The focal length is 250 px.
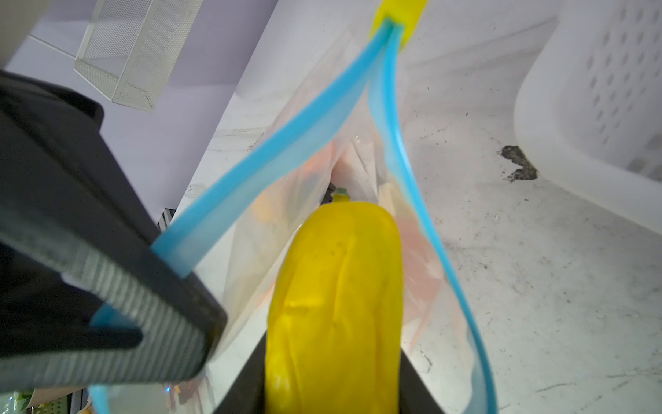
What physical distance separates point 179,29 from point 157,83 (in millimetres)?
83

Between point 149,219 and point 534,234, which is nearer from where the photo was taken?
point 149,219

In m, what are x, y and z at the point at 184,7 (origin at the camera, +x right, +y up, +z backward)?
(-0.212, 0.270, -0.340)

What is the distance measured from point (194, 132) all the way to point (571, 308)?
661 millimetres

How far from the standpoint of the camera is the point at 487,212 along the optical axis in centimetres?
20.2

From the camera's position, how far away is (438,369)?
0.663 ft

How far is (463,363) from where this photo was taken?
193mm

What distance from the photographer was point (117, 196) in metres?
0.06

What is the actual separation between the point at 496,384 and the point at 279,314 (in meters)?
0.19

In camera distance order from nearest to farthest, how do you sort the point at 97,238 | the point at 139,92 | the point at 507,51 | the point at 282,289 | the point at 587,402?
the point at 97,238
the point at 282,289
the point at 587,402
the point at 507,51
the point at 139,92

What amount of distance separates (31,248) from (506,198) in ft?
0.81

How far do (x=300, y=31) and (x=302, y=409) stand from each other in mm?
486

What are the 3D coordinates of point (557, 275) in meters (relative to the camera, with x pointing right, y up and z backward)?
(0.151, -0.042, -0.171)

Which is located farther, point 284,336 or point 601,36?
point 601,36

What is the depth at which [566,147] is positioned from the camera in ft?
0.33

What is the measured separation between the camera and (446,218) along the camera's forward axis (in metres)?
0.22

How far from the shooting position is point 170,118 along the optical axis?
20.74 inches

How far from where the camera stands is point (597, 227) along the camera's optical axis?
164mm

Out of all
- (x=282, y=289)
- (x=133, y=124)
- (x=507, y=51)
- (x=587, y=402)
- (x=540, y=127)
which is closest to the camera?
(x=282, y=289)

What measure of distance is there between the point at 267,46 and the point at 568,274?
538mm

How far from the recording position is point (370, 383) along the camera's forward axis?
0.07 metres

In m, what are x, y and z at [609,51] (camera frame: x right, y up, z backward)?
(0.128, 0.067, -0.115)

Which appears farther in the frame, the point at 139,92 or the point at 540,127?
the point at 139,92
